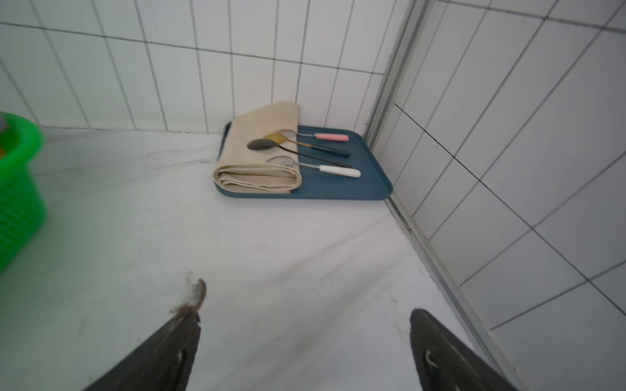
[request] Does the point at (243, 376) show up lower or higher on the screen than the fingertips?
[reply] Lower.
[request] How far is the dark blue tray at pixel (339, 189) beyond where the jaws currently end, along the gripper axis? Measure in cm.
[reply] 29.7cm.
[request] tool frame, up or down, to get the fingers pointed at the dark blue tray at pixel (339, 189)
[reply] Down.
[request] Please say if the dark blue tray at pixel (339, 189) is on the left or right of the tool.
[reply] Right.
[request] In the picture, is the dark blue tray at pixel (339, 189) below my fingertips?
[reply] No.
